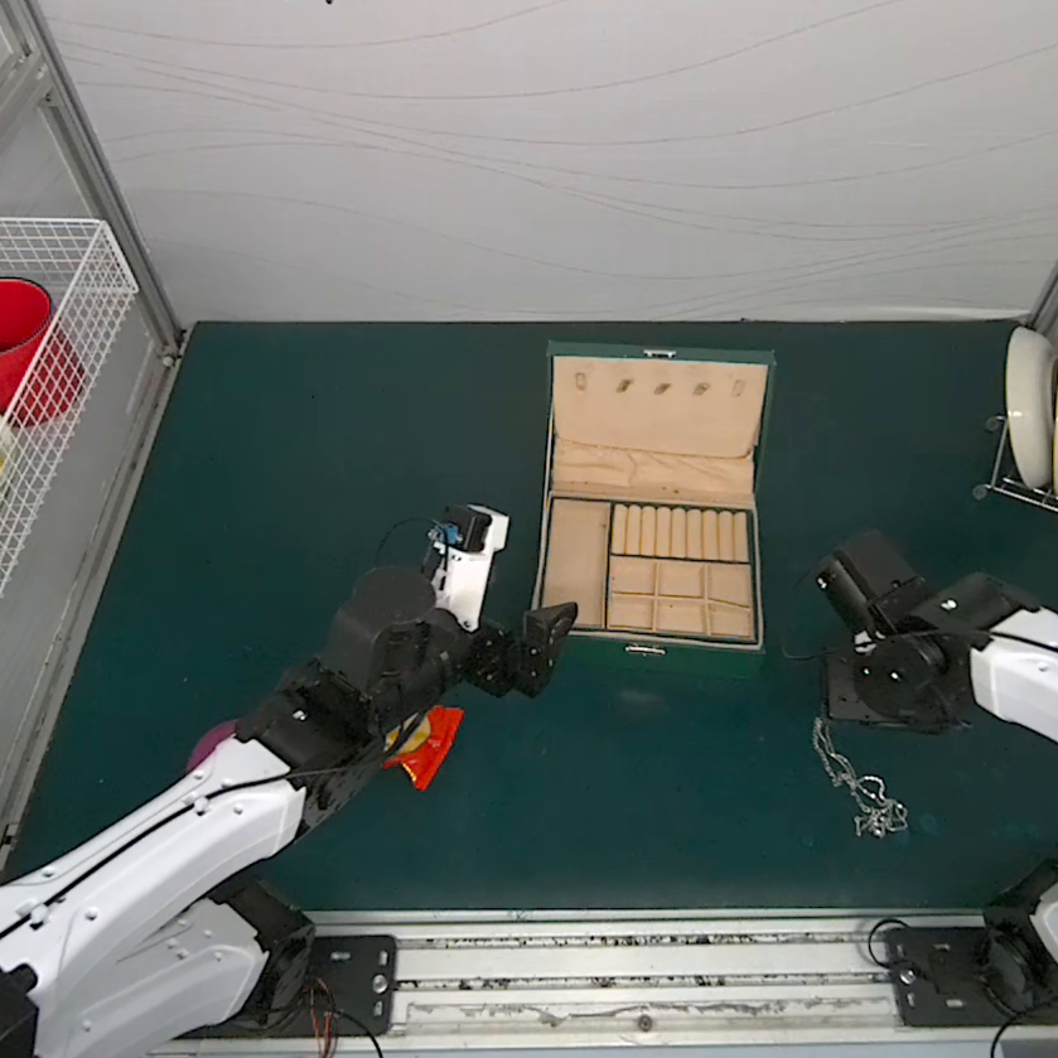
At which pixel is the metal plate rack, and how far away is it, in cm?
(1004, 482), 104.0 cm
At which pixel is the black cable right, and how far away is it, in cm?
(1010, 1057), 72.3 cm
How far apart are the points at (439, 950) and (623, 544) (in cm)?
40.3
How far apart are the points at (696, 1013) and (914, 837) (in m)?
0.247
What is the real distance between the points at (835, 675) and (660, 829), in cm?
21.5
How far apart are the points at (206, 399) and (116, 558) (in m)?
0.233
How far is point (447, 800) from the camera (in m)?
0.862
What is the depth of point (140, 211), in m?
1.119
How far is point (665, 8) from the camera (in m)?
0.931
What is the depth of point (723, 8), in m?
0.925
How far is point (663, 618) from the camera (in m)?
0.912
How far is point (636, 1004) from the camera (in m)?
0.743
